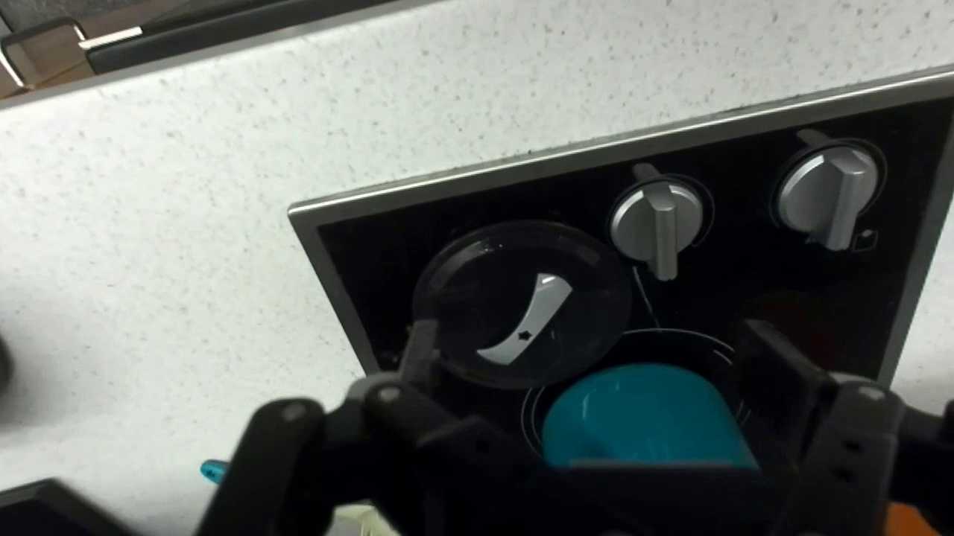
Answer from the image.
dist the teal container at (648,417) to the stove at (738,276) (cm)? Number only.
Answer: 8.4
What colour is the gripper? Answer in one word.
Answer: Black
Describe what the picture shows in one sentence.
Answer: A black gripper is over a countertop with a built-in black stove that has two silver knobs, with a teal object and a dark round lid with a grey handle on or above it.
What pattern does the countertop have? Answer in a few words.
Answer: Small grey speckles on white
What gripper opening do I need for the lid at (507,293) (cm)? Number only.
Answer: 11.2
